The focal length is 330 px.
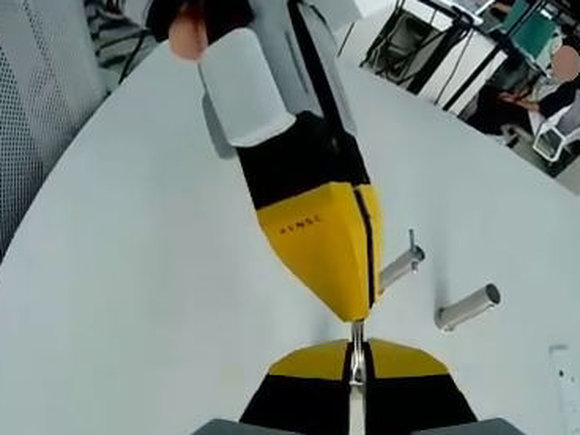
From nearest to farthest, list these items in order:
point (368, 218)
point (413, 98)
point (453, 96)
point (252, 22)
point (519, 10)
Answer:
point (252, 22) < point (368, 218) < point (413, 98) < point (519, 10) < point (453, 96)

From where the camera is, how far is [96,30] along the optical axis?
0.59 metres

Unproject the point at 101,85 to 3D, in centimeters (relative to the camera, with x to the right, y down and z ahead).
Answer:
(-20.1, -12.9, 28.7)

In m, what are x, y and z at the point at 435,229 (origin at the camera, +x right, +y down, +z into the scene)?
(0.164, 0.015, 0.352)

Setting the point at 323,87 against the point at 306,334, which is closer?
the point at 323,87

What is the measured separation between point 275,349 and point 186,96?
25.9cm

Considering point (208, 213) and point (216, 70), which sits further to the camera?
point (208, 213)

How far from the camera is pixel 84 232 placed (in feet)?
0.69

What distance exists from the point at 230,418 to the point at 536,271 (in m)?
0.45

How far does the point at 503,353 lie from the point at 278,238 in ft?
1.05

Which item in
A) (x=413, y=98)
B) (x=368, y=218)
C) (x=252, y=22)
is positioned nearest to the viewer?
(x=252, y=22)

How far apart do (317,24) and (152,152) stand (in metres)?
0.20

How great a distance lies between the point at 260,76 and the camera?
8.3 centimetres

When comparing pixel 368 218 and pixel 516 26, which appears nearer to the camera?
pixel 368 218

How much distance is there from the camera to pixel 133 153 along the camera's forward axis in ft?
0.87

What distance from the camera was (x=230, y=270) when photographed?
24.2 cm

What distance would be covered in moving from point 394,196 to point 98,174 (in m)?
0.30

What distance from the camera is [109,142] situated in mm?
259

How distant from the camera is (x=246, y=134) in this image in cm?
8.9

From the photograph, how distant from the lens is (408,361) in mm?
89

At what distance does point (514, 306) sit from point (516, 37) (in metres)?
1.68

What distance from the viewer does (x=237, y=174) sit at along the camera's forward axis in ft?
0.97

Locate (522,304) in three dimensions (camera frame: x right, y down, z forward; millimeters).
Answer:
(285, 117, 335)
